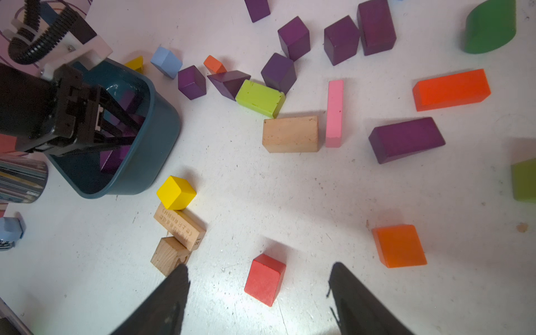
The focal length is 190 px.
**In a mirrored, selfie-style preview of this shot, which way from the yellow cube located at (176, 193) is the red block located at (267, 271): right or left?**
left

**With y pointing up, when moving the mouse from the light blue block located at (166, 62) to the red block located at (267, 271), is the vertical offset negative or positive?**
negative

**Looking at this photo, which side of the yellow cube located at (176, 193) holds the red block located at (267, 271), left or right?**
right

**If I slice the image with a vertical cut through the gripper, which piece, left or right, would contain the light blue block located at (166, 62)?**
left

